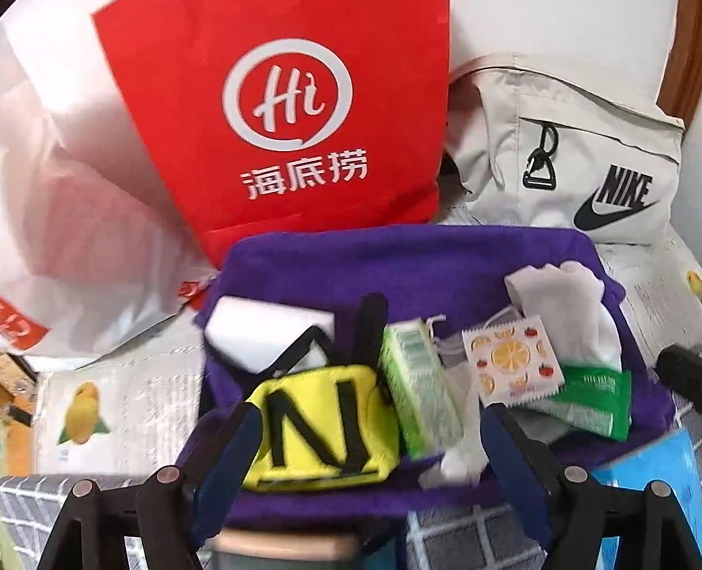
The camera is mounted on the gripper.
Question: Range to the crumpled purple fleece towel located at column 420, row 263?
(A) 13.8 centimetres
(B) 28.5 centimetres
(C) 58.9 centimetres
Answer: (B)

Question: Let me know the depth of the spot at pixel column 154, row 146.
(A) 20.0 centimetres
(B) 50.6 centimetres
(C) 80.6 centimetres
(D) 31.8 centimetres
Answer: (A)

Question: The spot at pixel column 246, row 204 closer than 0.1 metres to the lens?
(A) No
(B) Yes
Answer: (A)

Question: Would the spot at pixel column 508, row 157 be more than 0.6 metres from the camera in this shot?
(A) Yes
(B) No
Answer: (B)

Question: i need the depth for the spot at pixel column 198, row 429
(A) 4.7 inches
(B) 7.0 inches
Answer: (B)

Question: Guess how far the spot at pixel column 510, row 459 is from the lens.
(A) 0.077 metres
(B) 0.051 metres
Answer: (A)

